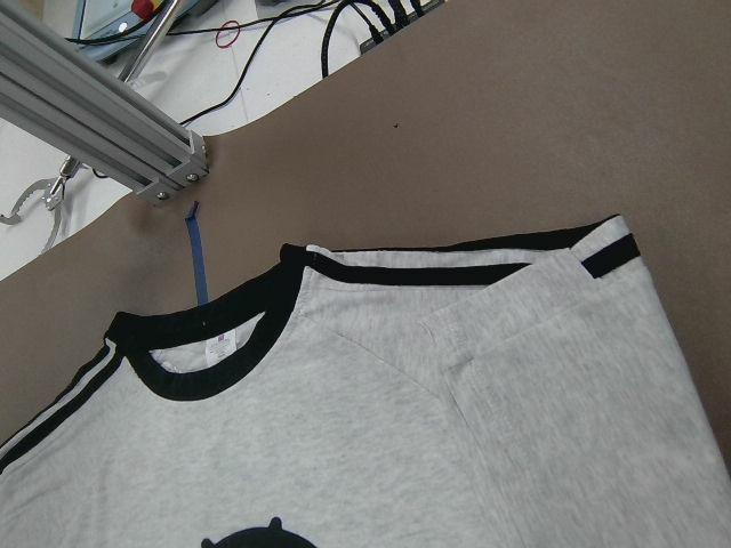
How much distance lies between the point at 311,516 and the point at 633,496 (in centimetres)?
17.4

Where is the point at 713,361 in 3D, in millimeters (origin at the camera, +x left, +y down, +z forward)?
(-164, 42, 249)

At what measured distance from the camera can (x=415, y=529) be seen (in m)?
0.281

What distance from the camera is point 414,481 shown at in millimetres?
290

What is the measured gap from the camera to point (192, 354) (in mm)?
389

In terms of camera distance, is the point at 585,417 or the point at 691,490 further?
the point at 585,417

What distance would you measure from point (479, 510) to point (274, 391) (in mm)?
148

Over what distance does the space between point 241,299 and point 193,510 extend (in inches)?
5.67

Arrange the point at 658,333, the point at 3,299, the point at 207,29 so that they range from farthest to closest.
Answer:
the point at 207,29
the point at 3,299
the point at 658,333

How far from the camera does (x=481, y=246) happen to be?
319 millimetres

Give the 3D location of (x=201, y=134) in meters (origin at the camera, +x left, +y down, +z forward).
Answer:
(0.200, -0.167, 0.640)

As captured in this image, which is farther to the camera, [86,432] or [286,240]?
[86,432]

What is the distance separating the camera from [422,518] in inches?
11.07

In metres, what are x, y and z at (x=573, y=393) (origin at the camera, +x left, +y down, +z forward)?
(-0.106, 0.062, 0.270)

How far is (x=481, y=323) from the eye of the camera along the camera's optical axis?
30.1cm

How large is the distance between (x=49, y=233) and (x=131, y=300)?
366 mm

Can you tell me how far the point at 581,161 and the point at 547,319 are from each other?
0.096 metres

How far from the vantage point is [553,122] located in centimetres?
32.3

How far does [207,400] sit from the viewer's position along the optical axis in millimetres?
369

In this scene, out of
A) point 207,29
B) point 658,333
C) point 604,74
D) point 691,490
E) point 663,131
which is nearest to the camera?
point 691,490

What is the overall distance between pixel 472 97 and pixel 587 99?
0.242ft

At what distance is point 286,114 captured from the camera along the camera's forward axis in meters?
0.429

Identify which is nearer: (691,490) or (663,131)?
(691,490)
